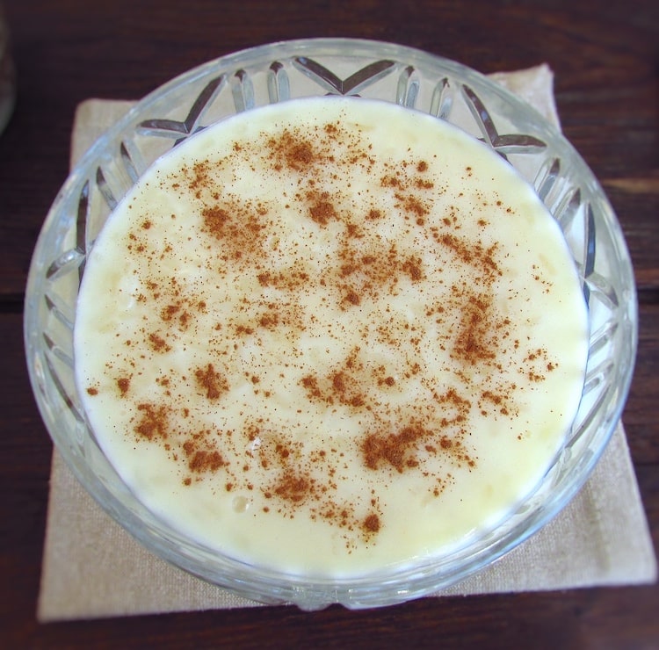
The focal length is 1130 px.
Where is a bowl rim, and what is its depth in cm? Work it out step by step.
Location: (296, 582)
Edge pixels: (257, 46), (380, 604)
Size in pixels = sqrt((380 - 257)^2 + (604 - 46)^2) = 571 px
Actual size: about 20.1 cm
Depth = focal length * actual size / size in pixels = 1130 * 20.1 / 571 = 39.8 cm
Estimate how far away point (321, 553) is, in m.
0.386
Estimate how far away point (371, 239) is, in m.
0.419
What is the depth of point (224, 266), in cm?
41.5
